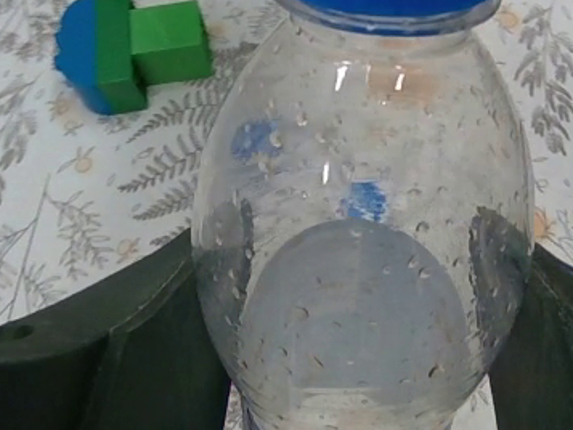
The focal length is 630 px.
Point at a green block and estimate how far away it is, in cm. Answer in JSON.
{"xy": [172, 52], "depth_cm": 34.6}
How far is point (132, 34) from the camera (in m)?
0.346
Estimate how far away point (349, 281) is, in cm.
8.7
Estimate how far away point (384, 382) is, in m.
0.093
